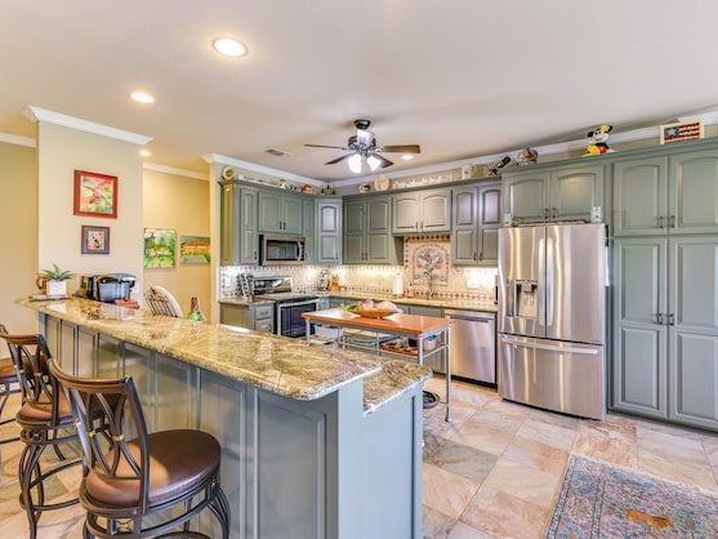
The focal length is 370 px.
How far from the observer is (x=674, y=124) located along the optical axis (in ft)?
10.6

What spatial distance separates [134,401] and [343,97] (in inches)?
102

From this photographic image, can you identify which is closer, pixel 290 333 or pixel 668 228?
pixel 668 228

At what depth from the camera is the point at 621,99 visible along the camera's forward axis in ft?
9.84

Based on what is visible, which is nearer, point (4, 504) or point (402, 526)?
point (402, 526)

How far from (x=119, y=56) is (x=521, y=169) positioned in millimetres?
3578

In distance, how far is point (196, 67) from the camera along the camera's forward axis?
2480 millimetres

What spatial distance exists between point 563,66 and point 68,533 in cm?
400

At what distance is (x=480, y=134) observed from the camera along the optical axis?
3.87 meters

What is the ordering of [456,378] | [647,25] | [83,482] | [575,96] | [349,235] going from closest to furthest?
1. [83,482]
2. [647,25]
3. [575,96]
4. [456,378]
5. [349,235]

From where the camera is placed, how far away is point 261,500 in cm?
136

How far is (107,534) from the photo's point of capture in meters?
1.20

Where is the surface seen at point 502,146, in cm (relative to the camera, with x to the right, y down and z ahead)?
(161, -139, 423)

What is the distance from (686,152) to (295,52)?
327 centimetres

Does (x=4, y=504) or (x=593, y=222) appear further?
(x=593, y=222)

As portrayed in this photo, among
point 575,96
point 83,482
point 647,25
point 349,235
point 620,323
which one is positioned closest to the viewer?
point 83,482

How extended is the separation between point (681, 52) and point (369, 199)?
12.1 feet

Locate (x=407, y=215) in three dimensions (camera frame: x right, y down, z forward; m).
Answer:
(0.67, -0.74, 5.14)

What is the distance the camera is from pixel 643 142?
12.0ft

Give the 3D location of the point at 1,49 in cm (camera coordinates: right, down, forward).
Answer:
(-220, -136, 226)

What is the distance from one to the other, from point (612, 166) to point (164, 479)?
4.08m

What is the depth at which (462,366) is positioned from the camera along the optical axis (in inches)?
171

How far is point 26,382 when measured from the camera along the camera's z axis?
193 centimetres
